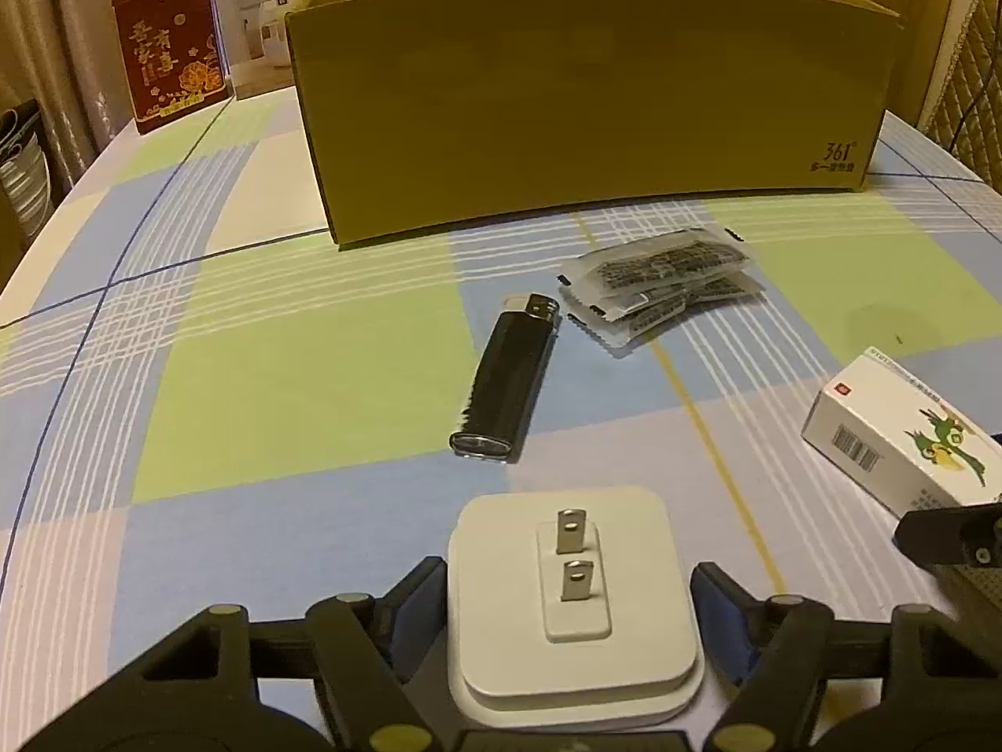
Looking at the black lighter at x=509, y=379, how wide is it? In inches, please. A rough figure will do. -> About 1 inch.
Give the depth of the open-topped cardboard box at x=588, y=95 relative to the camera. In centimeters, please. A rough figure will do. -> About 25 centimeters.
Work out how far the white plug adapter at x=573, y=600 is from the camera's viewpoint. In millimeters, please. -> About 129 millimeters.
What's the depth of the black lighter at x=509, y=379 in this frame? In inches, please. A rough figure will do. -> About 8 inches.
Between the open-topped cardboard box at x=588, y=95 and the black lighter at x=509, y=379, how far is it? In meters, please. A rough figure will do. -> About 0.15 meters.
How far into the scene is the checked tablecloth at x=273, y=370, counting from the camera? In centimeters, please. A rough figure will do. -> About 23 centimeters.
